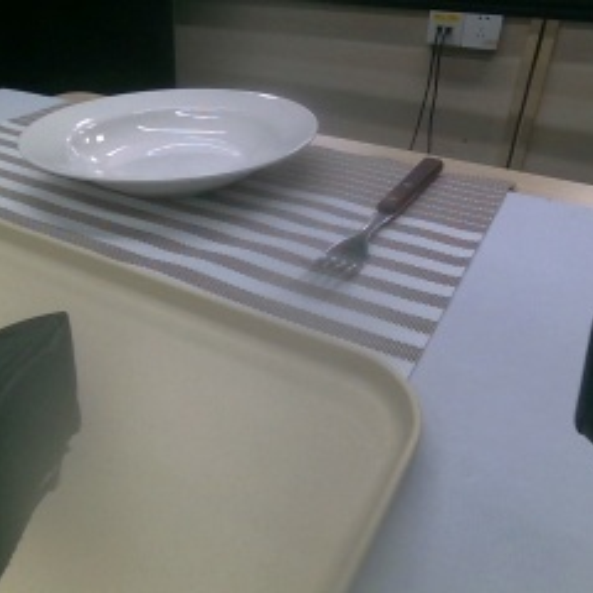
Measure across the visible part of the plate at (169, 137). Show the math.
Physical size ≈ 19.9 cm
Edges: (18, 142), (310, 142)
Apparent size = 310 − 18 = 292 px
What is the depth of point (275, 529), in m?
0.162
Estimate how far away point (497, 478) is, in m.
0.181
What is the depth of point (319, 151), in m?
0.440
